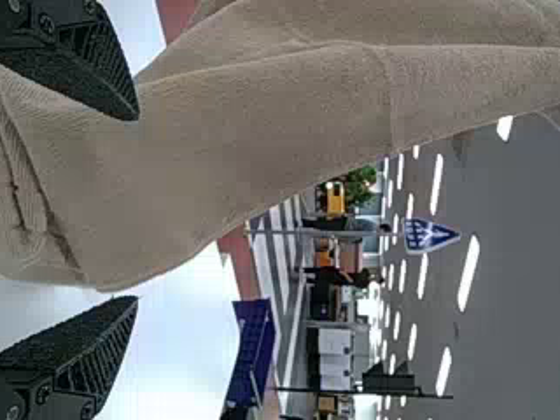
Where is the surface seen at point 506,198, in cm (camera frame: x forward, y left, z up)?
(399.7, -242.9, 12.2)

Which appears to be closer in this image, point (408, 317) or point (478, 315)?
point (478, 315)

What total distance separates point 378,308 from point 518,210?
3746mm

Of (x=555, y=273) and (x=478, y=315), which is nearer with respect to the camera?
(x=555, y=273)

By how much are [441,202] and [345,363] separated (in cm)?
339.8

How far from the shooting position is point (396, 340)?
674.2 cm

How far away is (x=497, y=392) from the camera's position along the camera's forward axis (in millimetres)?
4219

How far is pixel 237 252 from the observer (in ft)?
11.634

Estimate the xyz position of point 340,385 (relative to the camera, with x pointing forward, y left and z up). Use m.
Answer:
(6.966, -1.118, -3.249)

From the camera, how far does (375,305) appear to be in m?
6.976

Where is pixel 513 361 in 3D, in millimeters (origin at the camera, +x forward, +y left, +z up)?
(3843, -2411, -1563)

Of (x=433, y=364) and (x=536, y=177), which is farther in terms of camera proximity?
(x=433, y=364)

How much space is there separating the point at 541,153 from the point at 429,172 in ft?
11.885

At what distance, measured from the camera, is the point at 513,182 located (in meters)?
3.818

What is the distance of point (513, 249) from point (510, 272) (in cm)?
26.1

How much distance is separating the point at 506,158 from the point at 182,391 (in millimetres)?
4368

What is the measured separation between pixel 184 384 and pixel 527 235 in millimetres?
3914

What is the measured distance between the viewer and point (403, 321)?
21.194 ft

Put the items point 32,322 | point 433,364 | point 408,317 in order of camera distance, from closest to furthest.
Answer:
1. point 32,322
2. point 433,364
3. point 408,317

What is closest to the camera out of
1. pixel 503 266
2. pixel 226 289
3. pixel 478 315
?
pixel 226 289

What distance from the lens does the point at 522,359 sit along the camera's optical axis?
11.997 feet

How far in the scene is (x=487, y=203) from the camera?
448.5 centimetres

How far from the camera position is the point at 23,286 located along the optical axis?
285 mm
